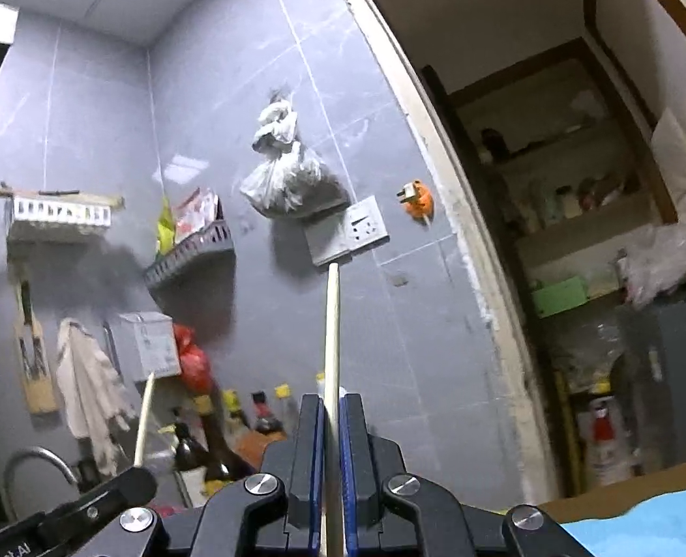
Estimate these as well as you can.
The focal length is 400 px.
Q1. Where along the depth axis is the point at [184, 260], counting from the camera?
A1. 89 centimeters

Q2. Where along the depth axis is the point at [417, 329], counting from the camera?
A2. 72 centimeters

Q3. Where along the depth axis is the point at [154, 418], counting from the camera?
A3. 84 centimeters

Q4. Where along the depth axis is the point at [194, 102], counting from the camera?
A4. 106 centimeters

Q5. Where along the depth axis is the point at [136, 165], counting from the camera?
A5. 106 centimeters

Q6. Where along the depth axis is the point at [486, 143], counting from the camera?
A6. 187 centimeters

